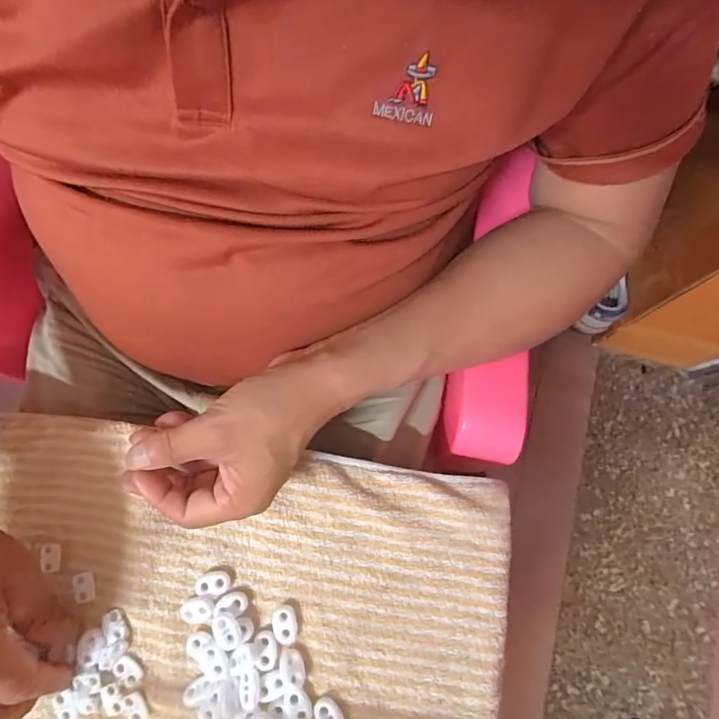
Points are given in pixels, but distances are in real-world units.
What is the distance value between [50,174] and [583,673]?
36.55 inches

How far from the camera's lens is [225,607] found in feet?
0.996

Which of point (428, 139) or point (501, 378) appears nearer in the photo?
point (428, 139)

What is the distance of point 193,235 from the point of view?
258 millimetres

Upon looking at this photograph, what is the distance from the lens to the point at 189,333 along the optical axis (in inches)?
11.79

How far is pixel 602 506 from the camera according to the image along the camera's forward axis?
0.794 m

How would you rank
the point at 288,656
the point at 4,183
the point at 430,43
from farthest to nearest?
the point at 4,183
the point at 288,656
the point at 430,43

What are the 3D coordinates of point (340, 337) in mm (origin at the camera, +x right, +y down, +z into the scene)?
(-12, -14, 298)

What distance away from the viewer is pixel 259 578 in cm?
31.3

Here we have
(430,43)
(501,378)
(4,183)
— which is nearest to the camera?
(430,43)

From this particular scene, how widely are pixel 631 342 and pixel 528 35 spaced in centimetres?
72.8

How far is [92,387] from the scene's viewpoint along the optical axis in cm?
38.6

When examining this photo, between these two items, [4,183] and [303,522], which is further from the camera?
[4,183]

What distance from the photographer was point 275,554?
1.034ft

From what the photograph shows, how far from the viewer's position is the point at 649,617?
2.497 ft

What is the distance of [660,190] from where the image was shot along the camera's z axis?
30.6cm

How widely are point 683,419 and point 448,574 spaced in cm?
72.0

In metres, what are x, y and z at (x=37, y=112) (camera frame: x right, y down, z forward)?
(-0.160, -0.123, 0.233)

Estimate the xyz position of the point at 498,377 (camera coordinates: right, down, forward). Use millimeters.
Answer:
(101, 13, 343)

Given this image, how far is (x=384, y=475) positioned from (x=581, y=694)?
0.690 metres

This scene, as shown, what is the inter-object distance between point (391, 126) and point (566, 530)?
780mm

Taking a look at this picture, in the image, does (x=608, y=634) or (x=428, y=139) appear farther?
(x=608, y=634)

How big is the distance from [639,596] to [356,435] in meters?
0.698
